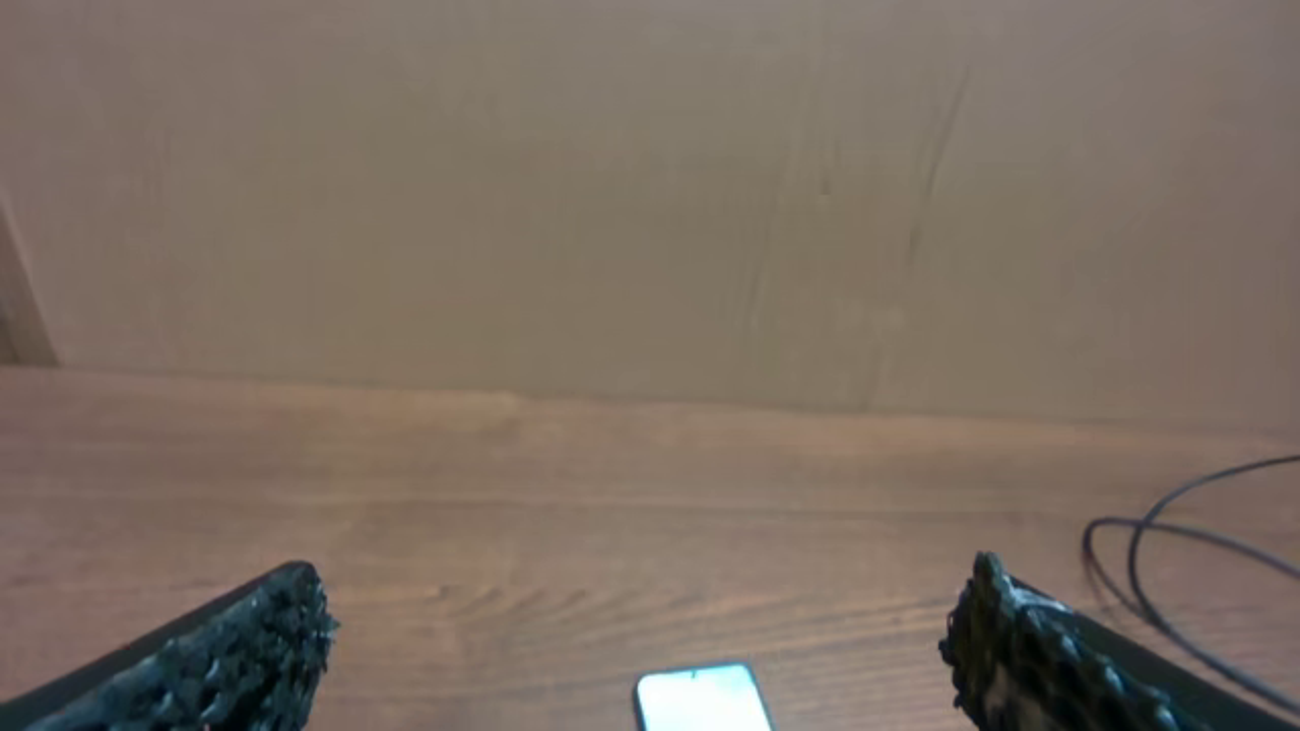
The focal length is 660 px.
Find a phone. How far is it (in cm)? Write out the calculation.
Position in the image: (693, 699)
Opposite edges: (636, 697), (760, 697)
Size in pixels = 760 - 636 = 124 px
Real size ~ 7.5 cm
Depth = focal length * real size / size in pixels = 660 * 7.5 / 124 = 39.9 cm
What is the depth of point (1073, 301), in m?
0.67
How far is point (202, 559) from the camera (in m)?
0.46
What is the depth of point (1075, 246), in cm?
64.5
